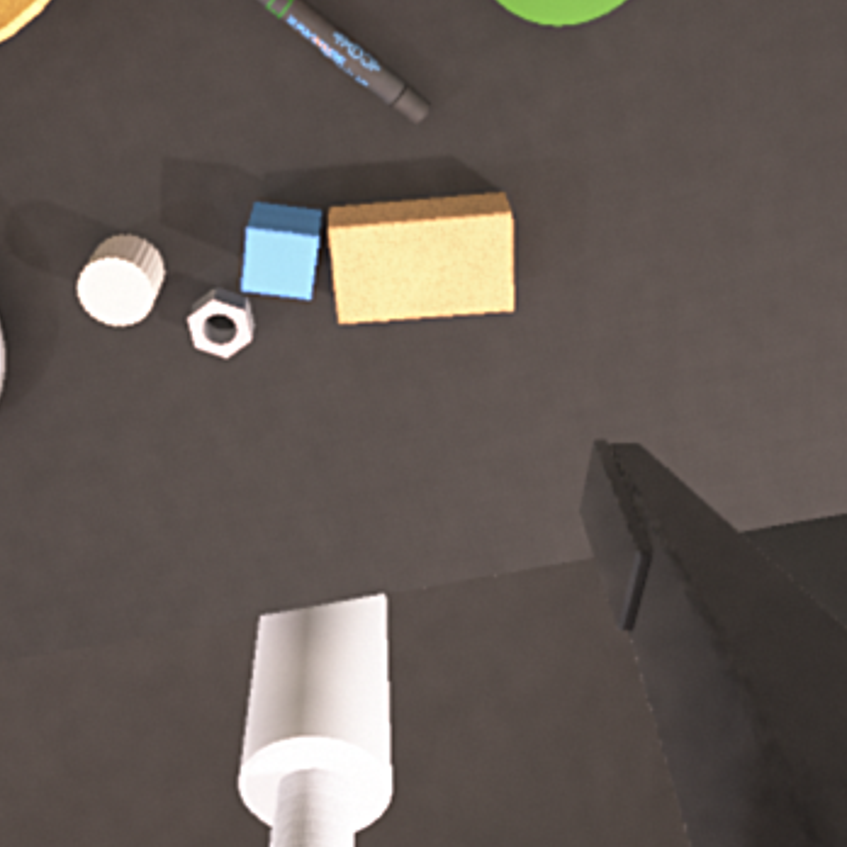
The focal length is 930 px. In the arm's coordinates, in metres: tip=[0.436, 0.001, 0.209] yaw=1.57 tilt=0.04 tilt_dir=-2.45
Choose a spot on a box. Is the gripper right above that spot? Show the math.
Box: pixel (422, 256)
Where the gripper would land: (324, 10)
Offset right in the picture ~ 0.043 m
Offset up in the picture ~ -0.094 m
Picture right, in the arm's axes = (cos(yaw), sin(yaw)) = (cos(1.57), sin(1.57)) = (0.001, 1.000)
Picture up, in the arm's axes = (-sin(yaw), cos(yaw)) = (-1.000, 0.001)
Move = offset right * picture right + offset up * picture up = 0.043 * (0.001, 1.000) + (-0.094) * (-1.000, 0.001) = (0.094, 0.043) m
Target = tip + move = (0.436, 0.001) + (0.094, 0.043) = (0.530, 0.044) m
Distance to move = sqrt(0.094**2 + 0.043**2) = 0.103 m
Lined up (within 0.02 m)? 0.103 >= 0.02, so no
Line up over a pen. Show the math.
Pen: pixel (288, 8)
Where the gripper would land: (324, 10)
Offset right in the picture ~ -0.014 m
Offset up in the picture ~ 0.003 m
Picture right, in the arm's axes = (cos(yaw), sin(yaw)) = (cos(1.57), sin(1.57)) = (0.001, 1.000)
Picture up, in the arm's axes = (-sin(yaw), cos(yaw)) = (-1.000, 0.001)
Move = offset right * picture right + offset up * picture up = -0.014 * (0.001, 1.000) + 0.003 * (-1.000, 0.001) = (-0.003, -0.014) m
Target = tip + move = (0.436, 0.001) + (-0.003, -0.014) = (0.433, -0.013) m
Distance to move = sqrt((-0.003)**2 + (-0.014)**2) = 0.014 m
Already lined up (within 0.02 m)? 0.014 < 0.02, so yes
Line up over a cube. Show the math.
Cube: pixel (281, 249)
Where the gripper would land: (324, 10)
Offset right in the picture ~ -0.015 m
Offset up in the picture ~ -0.090 m
Picture right, in the arm's axes = (cos(yaw), sin(yaw)) = (cos(1.57), sin(1.57)) = (0.001, 1.000)
Picture up, in the arm's axes = (-sin(yaw), cos(yaw)) = (-1.000, 0.001)
Move = offset right * picture right + offset up * picture up = -0.015 * (0.001, 1.000) + (-0.090) * (-1.000, 0.001) = (0.090, -0.015) m
Target = tip + move = (0.436, 0.001) + (0.090, -0.015) = (0.526, -0.014) m
Distance to move = sqrt(0.090**2 + (-0.015)**2) = 0.091 m
Already lined up (within 0.02 m)? 0.091 >= 0.02, so no
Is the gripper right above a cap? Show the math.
Cap: pixel (120, 281)
Where the gripper would land: (324, 10)
Offset right in the picture ~ -0.084 m
Offset up in the picture ~ -0.109 m
Picture right, in the arm's axes = (cos(yaw), sin(yaw)) = (cos(1.57), sin(1.57)) = (0.001, 1.000)
Picture up, in the arm's axes = (-sin(yaw), cos(yaw)) = (-1.000, 0.001)
Move = offset right * picture right + offset up * picture up = -0.084 * (0.001, 1.000) + (-0.109) * (-1.000, 0.001) = (0.109, -0.084) m
Target = tip + move = (0.436, 0.001) + (0.109, -0.084) = (0.545, -0.083) m
Distance to move = sqrt(0.109**2 + (-0.084)**2) = 0.138 m
Lined up (within 0.02 m)? 0.138 >= 0.02, so no
